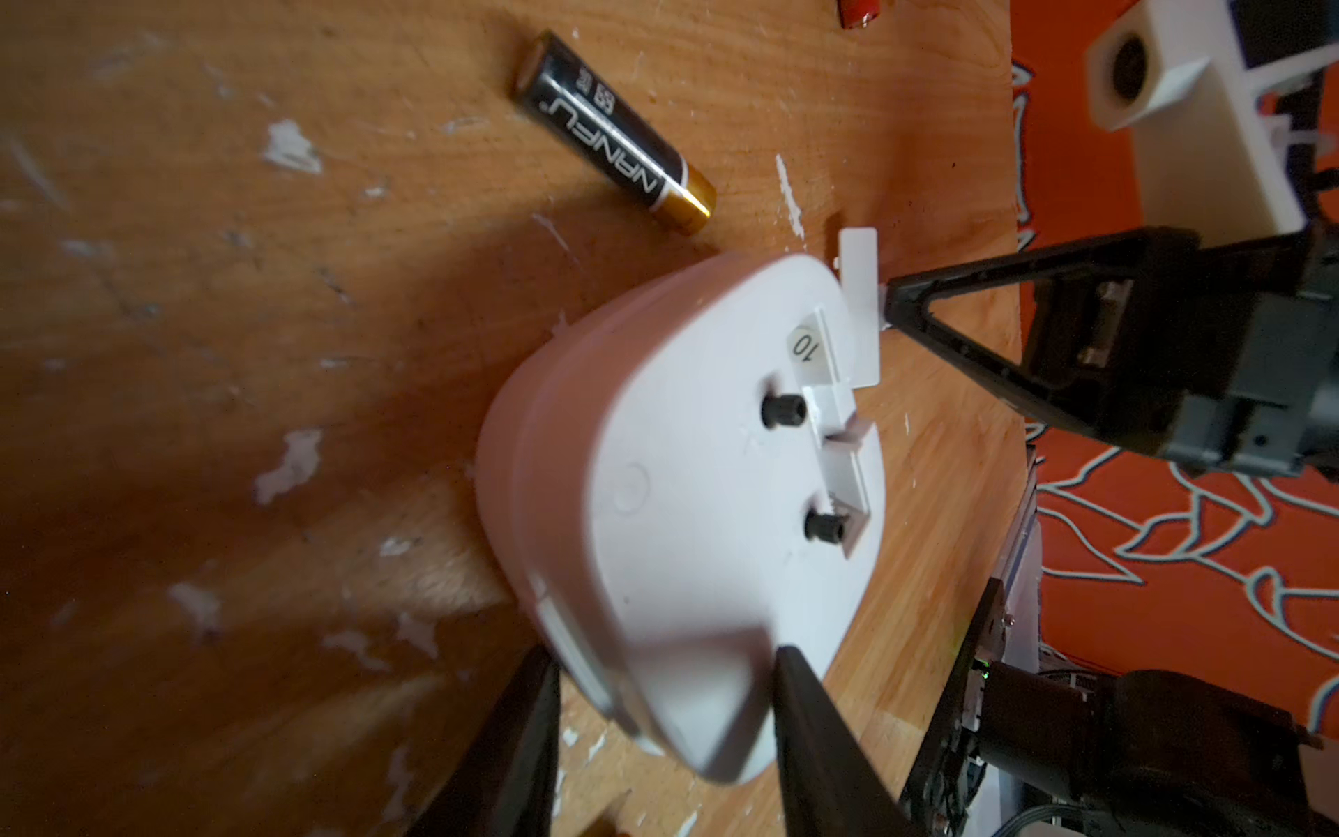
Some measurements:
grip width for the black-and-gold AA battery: 0.5in
